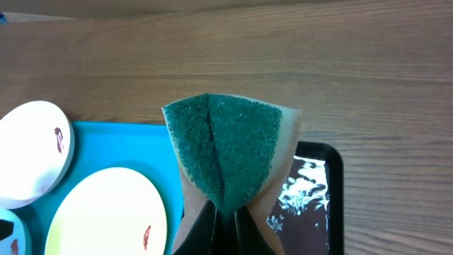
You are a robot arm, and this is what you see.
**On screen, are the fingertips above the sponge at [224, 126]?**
Nope.

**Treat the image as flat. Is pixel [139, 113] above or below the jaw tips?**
Pixel [139, 113] appears above the jaw tips in the image.

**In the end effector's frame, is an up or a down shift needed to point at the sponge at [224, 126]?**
The gripper should go up.

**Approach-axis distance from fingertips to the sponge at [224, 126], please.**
I'd say 16 mm.

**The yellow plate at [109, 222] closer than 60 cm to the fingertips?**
Yep.

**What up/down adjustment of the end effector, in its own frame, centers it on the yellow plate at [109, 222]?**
Go 198 mm down.

